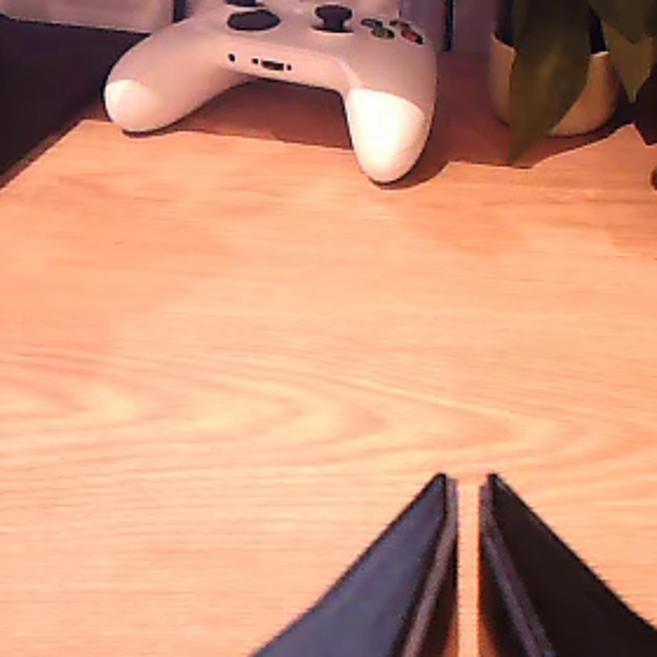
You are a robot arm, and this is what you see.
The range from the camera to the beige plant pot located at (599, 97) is 51.4 cm.
